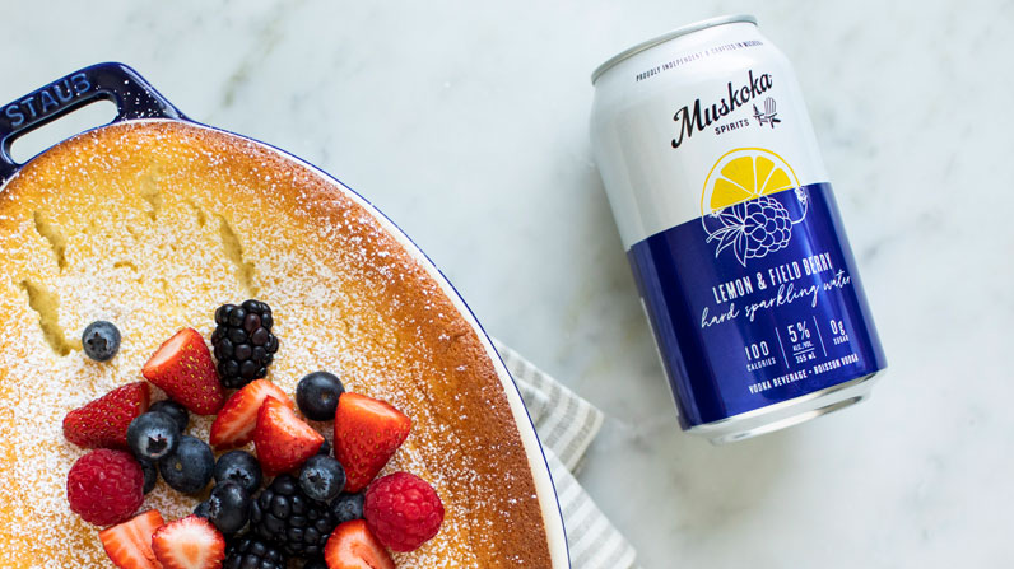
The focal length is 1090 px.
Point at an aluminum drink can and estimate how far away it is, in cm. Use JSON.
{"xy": [731, 229], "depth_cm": 33.2}
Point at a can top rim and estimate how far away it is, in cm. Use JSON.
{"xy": [670, 37], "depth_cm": 32.9}
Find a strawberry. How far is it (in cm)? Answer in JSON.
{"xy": [366, 438], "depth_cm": 31.5}
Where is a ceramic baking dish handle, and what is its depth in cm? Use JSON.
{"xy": [51, 108], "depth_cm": 35.5}
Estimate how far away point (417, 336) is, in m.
0.333
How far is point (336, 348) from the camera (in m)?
0.338
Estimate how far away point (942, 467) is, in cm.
40.0
